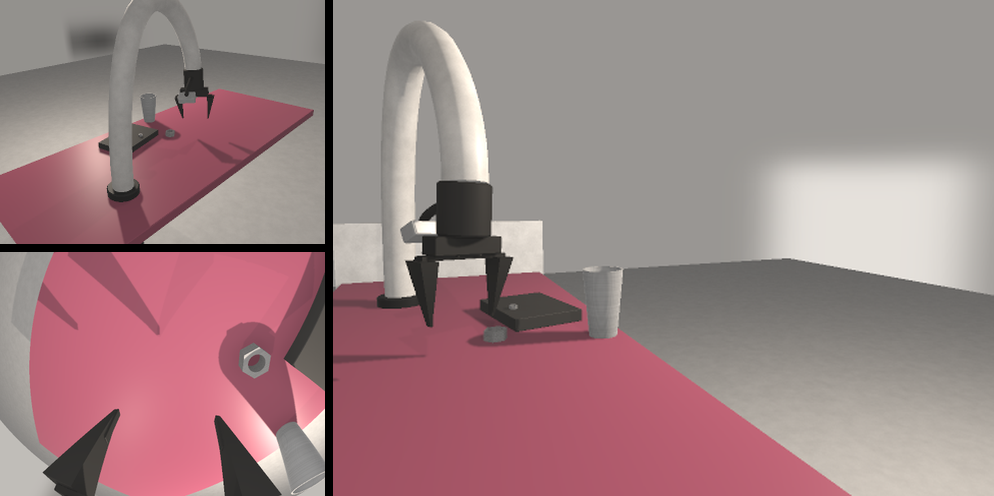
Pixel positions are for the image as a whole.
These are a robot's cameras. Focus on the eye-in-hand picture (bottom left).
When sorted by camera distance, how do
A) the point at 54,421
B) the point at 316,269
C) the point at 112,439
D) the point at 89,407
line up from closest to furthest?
the point at 316,269
the point at 89,407
the point at 112,439
the point at 54,421

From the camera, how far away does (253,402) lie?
0.183 metres

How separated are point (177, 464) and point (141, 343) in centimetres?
24.8

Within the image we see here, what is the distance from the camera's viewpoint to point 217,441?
22.8 centimetres

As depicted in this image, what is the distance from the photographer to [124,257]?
0.132 m

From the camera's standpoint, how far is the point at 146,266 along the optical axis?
133 millimetres

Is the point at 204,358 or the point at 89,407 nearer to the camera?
the point at 204,358

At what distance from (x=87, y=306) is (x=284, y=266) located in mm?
233

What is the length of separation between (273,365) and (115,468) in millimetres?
410

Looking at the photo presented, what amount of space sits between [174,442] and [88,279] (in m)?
0.271

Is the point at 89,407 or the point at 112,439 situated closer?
the point at 89,407

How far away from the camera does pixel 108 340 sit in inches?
7.07

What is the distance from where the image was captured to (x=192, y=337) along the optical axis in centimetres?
16.0

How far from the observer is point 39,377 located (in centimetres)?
24.0

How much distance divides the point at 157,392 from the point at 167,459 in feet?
0.532

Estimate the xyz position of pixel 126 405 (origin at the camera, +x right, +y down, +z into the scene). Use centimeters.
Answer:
(-5.4, 4.7, 22.3)

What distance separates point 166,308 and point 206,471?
0.323 metres

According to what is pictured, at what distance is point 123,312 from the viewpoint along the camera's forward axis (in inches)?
6.33

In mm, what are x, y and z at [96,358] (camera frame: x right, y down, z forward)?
(-89, -21, 194)

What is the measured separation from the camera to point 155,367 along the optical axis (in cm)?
18.5

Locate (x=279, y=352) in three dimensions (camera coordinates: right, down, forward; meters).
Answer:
(0.138, -0.026, 0.146)

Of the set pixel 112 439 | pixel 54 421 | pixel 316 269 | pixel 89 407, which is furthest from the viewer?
pixel 54 421
